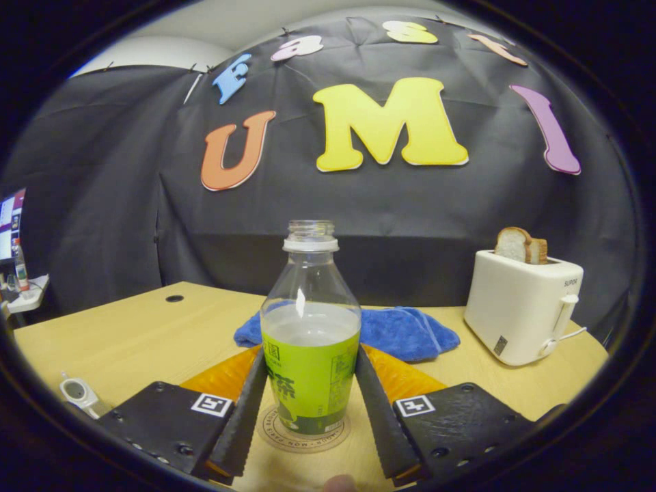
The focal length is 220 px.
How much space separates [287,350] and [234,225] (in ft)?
1.89

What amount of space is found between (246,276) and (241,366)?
1.798ft

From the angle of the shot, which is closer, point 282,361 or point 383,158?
point 282,361

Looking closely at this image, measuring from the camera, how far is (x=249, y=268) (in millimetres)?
600

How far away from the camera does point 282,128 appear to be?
55.2 centimetres

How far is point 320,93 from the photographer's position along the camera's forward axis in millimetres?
506

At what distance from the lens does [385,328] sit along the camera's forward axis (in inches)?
13.94

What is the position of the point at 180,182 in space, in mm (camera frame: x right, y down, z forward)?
(-590, -297, 709)

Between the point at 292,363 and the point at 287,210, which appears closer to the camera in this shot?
the point at 292,363

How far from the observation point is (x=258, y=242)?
57.2 cm

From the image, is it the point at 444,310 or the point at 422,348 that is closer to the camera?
the point at 422,348

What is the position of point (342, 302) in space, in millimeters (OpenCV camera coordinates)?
(8, 35, 116)

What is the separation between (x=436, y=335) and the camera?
0.31m

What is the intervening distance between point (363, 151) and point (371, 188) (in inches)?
4.25

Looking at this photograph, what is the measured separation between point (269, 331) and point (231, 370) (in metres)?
0.04

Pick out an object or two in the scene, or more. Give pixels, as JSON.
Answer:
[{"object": "coaster", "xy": [305, 444]}]

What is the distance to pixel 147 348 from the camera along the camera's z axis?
0.779 ft

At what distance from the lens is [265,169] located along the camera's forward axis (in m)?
0.56
